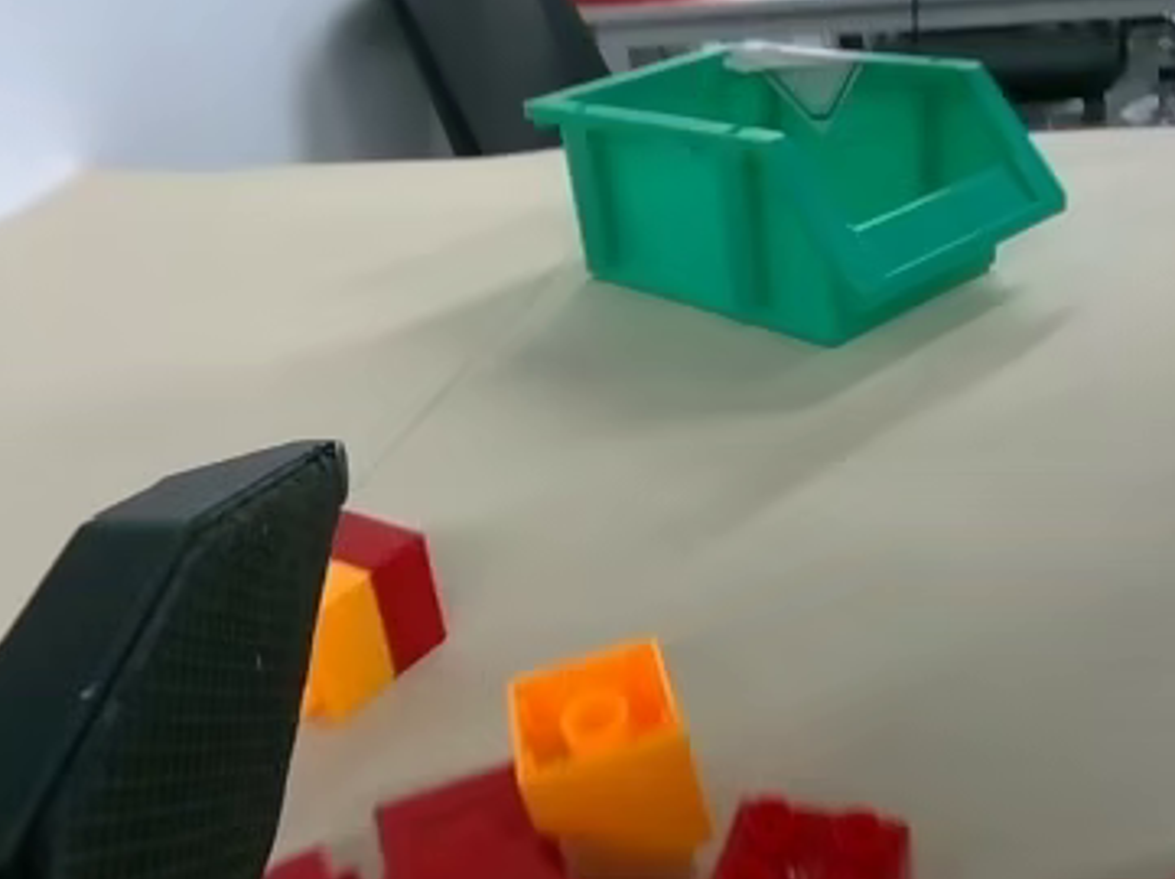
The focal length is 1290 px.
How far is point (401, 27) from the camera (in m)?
1.056
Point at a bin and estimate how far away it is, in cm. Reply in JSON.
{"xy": [795, 190], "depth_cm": 43.8}
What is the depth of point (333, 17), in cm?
99.3
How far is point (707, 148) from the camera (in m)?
0.459
